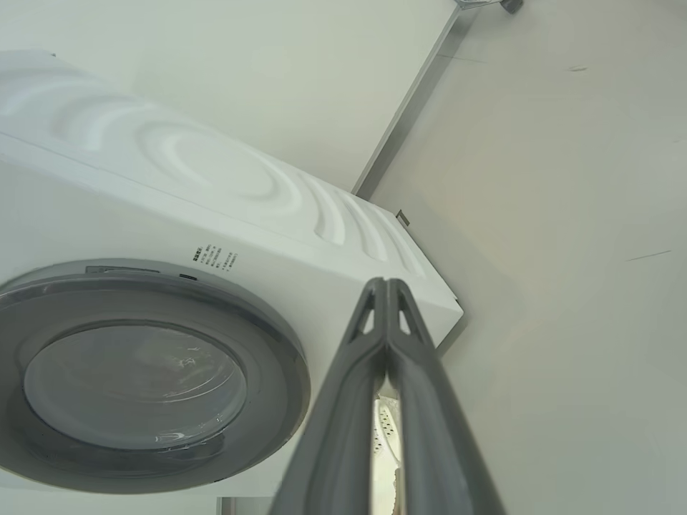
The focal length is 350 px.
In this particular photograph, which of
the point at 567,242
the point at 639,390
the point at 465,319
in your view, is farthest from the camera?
the point at 465,319

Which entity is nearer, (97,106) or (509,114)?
(97,106)

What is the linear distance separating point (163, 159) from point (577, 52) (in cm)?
71.3

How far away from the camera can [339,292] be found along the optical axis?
52.7cm

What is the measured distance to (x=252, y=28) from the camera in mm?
868

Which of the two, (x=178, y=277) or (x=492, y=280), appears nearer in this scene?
(x=178, y=277)

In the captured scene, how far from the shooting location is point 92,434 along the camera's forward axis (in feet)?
1.90

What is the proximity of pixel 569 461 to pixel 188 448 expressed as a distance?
0.58 meters

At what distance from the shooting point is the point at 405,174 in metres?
0.94

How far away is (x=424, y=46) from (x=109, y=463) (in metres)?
1.19

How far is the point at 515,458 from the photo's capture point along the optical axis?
1.434 ft

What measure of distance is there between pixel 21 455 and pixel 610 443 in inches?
31.47

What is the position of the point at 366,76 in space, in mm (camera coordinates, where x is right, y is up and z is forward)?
(62, 491, 991)

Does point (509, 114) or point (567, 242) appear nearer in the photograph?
point (567, 242)

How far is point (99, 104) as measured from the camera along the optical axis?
1.903ft

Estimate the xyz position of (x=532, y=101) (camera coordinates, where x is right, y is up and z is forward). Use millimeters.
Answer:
(357, 298, 662)

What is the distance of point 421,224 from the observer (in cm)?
80.4

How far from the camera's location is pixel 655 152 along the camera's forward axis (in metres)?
0.44

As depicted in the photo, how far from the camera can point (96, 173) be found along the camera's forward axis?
417 millimetres

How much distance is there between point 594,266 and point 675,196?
0.12 meters

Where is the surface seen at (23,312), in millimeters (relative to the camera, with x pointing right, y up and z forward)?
(-369, -64, 424)

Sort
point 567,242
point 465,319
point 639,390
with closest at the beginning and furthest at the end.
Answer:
1. point 639,390
2. point 567,242
3. point 465,319

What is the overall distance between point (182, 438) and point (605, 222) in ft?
2.42
